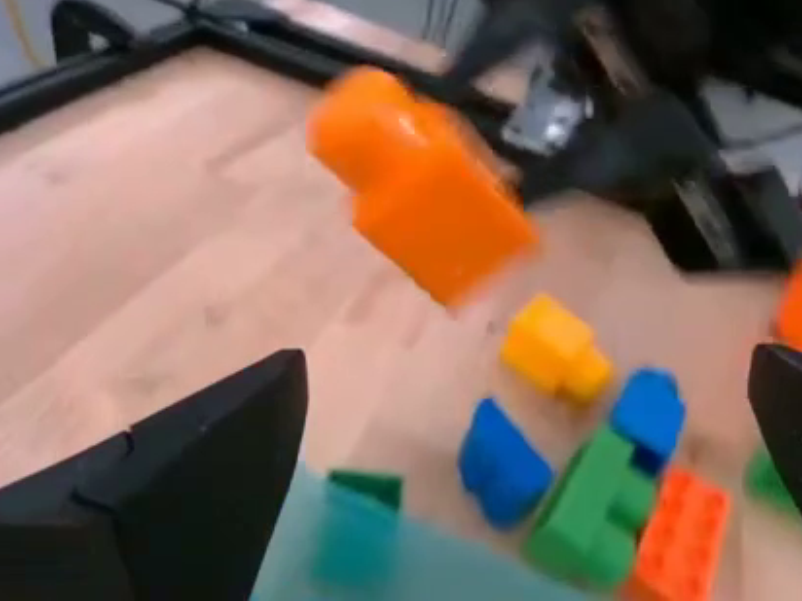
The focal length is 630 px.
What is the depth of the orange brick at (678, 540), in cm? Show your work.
Physical size ≈ 3.3 cm
Edges: (645, 530), (719, 554)
Apparent size = sqrt((719 - 645)^2 + (554 - 530)^2) = 78 px
Depth = focal length * physical size / apparent size = 630 * 3.3 / 78 = 26.7 cm
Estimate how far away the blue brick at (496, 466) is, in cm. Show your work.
Physical size ≈ 4.1 cm
Edges: (468, 433), (532, 509)
Apparent size = sqrt((532 - 468)^2 + (509 - 433)^2) = 99 px
Depth = focal length * physical size / apparent size = 630 * 4.1 / 99 = 26.1 cm
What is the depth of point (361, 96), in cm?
15.0
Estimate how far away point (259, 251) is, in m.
0.374
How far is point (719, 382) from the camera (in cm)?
38.3
